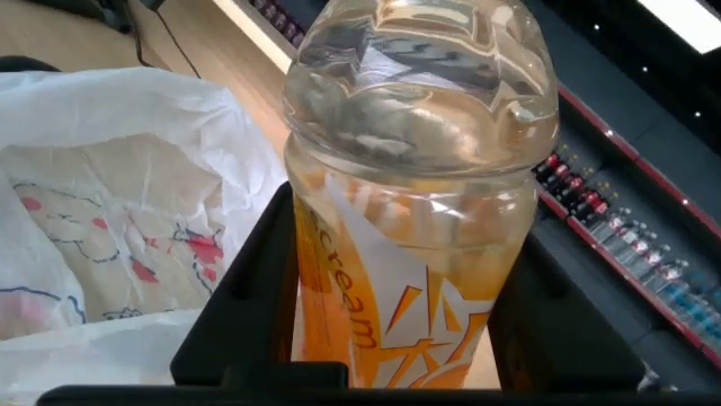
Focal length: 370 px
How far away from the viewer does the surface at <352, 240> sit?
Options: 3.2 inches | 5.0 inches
3.2 inches
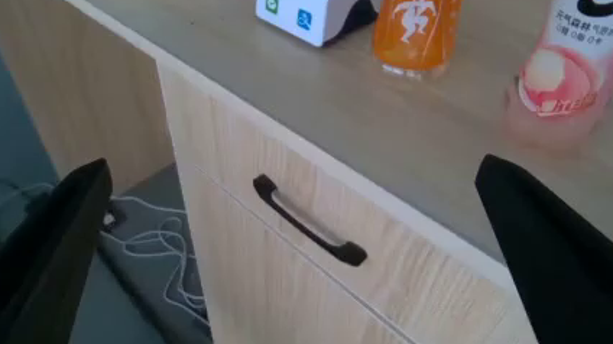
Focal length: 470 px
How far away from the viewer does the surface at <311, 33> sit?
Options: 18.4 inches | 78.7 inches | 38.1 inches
18.4 inches
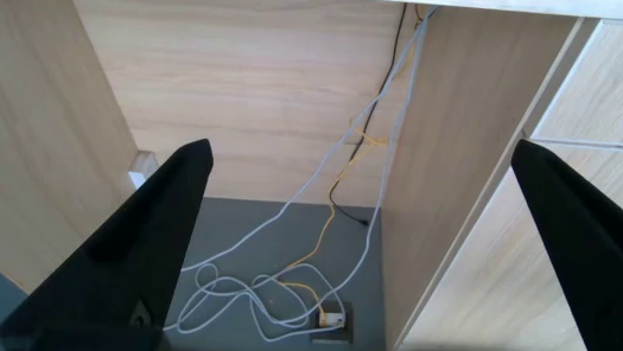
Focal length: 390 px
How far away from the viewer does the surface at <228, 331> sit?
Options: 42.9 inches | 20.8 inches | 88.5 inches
42.9 inches
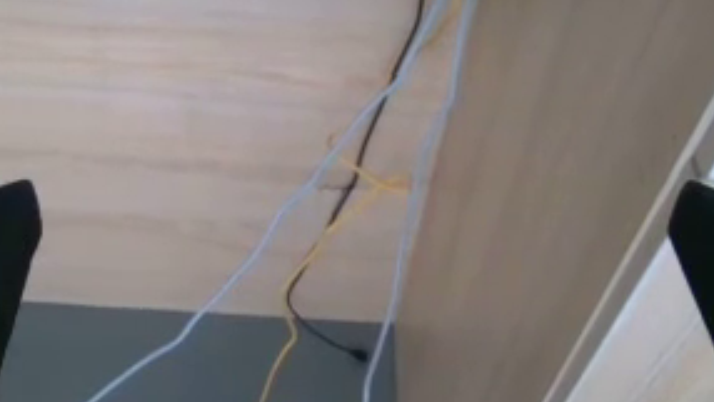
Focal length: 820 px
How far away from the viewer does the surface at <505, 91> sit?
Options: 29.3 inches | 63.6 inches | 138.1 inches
29.3 inches
